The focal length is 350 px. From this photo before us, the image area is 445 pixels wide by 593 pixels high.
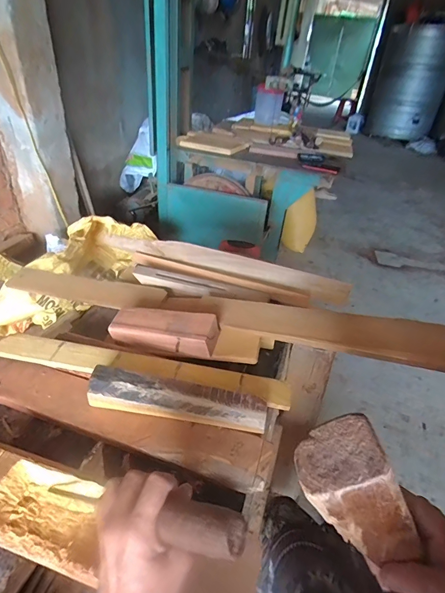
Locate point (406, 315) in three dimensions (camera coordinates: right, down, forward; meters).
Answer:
(1.091, 0.111, 2.066)

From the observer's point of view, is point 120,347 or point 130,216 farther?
point 130,216

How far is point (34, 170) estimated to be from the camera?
4.863 ft

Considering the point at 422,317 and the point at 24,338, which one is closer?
the point at 24,338

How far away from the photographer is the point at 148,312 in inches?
23.43

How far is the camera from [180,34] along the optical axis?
1.74m

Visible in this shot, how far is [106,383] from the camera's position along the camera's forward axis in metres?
0.48

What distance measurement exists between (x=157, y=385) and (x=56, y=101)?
149.6cm

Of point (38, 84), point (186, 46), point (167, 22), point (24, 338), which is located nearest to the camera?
point (24, 338)

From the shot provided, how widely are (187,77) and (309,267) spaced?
1.40 meters

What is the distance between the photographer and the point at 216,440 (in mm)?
476

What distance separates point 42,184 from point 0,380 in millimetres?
1258

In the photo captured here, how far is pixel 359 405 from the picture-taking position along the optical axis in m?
1.40

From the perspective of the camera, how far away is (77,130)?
2.12 m

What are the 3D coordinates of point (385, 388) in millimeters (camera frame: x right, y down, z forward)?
(675, 383, 1452)

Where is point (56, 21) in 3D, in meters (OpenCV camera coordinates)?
(-0.863, -1.433, 1.784)

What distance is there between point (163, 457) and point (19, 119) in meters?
1.49

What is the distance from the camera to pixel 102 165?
91.69 inches

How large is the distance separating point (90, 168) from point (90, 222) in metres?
1.00

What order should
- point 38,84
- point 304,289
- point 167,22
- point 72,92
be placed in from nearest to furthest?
point 304,289 → point 38,84 → point 167,22 → point 72,92

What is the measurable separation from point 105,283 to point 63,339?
0.17 meters

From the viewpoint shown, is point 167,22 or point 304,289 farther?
point 167,22

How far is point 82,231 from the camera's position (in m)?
1.45
